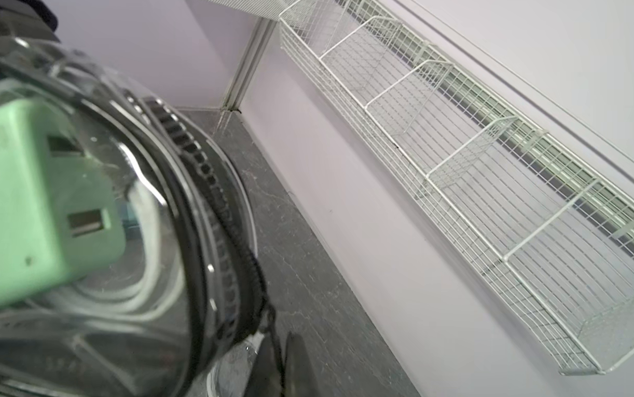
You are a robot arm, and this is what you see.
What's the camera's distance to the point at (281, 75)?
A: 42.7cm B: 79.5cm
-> B
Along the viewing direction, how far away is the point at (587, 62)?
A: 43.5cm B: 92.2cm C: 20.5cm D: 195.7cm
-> A
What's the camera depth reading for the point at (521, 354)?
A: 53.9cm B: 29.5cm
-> A
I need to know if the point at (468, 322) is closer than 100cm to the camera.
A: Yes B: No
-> A
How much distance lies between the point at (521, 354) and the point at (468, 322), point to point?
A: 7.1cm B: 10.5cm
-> A
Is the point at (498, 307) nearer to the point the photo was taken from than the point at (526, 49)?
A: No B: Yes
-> A
